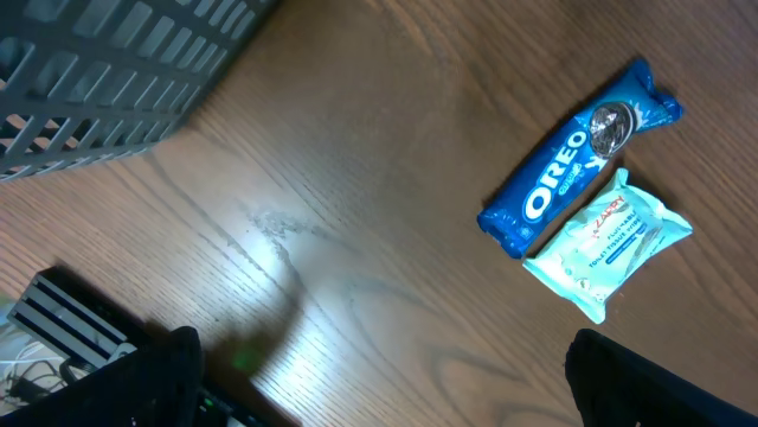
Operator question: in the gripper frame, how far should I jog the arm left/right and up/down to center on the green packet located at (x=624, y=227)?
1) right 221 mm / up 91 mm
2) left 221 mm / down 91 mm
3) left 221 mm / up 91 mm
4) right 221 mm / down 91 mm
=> 4) right 221 mm / down 91 mm
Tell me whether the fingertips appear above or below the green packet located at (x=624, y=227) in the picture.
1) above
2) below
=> 2) below
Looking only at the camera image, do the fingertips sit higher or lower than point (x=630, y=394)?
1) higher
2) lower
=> 1) higher
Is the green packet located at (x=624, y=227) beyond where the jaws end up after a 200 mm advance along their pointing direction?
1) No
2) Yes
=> 2) Yes
